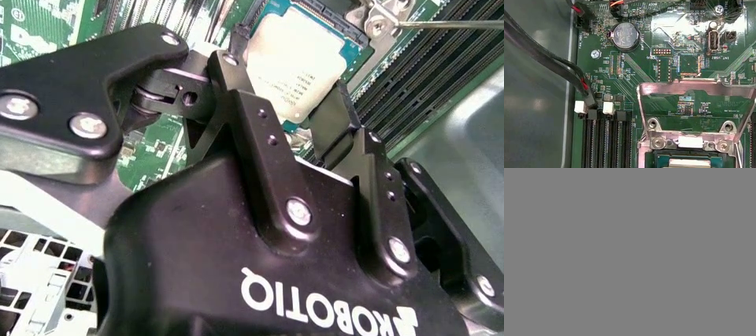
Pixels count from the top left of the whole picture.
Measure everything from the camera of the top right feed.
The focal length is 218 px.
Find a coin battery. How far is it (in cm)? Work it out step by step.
Location: (626, 35)
Edge pixels: (616, 24), (635, 48)
Size in the image = √((635 - 616)² + (48 - 24)²) = 31 px
Actual size ≈ 2.3 cm
Distance = focal length × actual size / size in the image = 218 × 2.3 / 31 = 16.2 cm
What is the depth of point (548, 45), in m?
0.14
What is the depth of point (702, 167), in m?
0.15
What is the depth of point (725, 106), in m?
0.16
